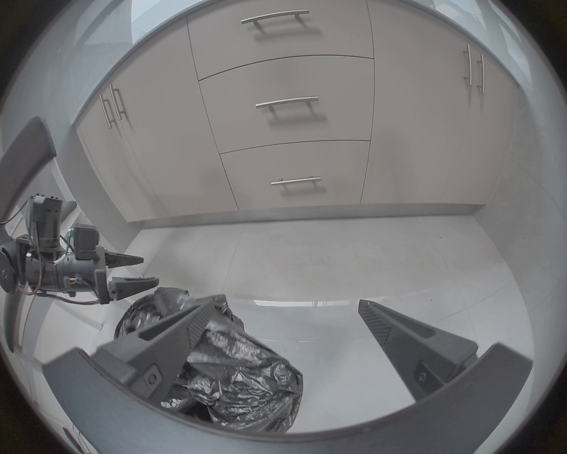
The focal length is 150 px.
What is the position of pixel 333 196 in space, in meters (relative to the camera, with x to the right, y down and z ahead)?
(0.171, -0.103, 0.500)

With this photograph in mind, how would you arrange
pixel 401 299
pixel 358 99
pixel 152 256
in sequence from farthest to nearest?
pixel 152 256 > pixel 401 299 > pixel 358 99

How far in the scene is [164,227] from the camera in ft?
2.53

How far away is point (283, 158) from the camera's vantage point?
42.8 centimetres

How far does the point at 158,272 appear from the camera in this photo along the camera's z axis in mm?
534

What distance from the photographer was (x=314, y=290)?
1.394 feet

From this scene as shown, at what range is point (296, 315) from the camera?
380 mm

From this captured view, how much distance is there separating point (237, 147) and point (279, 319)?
19.75 inches

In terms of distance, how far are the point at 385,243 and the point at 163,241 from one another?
1.02 meters

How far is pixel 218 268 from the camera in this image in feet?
1.73

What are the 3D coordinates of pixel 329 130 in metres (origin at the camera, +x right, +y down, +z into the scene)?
(0.124, -0.256, 0.360)

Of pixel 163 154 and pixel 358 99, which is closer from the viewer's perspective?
pixel 358 99

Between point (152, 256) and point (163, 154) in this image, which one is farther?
point (152, 256)

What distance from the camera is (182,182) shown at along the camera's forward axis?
49.8cm

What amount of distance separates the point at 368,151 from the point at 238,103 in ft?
1.25

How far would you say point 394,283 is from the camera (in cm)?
39.1

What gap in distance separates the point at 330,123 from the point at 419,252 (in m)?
0.54

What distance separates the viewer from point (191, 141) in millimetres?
395

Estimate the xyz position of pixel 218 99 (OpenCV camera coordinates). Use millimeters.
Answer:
(-173, -337, 315)

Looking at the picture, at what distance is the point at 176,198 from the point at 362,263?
0.75 m

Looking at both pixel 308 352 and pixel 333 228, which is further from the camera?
pixel 333 228

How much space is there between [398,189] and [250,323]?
638 millimetres

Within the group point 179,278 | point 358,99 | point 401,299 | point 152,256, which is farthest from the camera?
point 152,256
